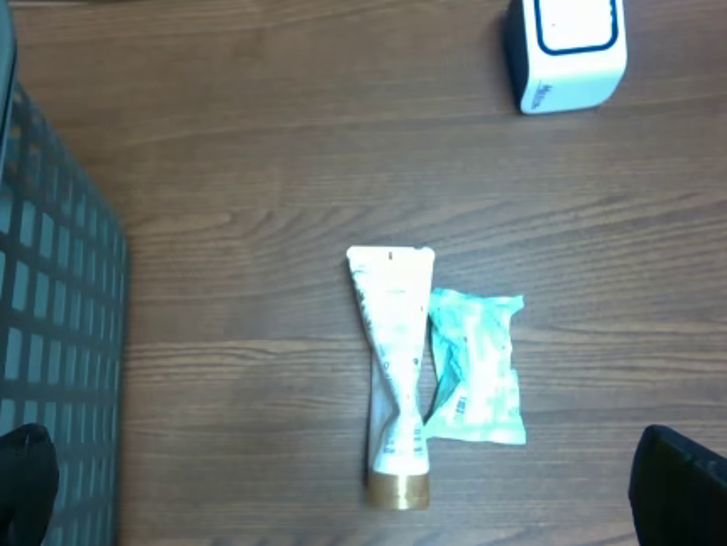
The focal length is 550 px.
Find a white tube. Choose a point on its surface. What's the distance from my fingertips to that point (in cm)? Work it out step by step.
Where the fingertips would meet: pixel (328, 456), depth ~ 9.5 cm
White tube: pixel (389, 269), depth ~ 47.2 cm
Ahead = object depth - fingertip depth = 47.2 - 9.5 = 37.7 cm
Right of the fingertips ~ 4.8 cm
Down from the fingertips ~ -2.7 cm
Total distance = sqrt(ahead**2 + right**2 + down**2) = sqrt(37.7**2 + 4.8**2 + (-2.7)**2) = 38.1 cm
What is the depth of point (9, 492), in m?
0.083
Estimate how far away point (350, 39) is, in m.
0.572
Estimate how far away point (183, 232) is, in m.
0.524
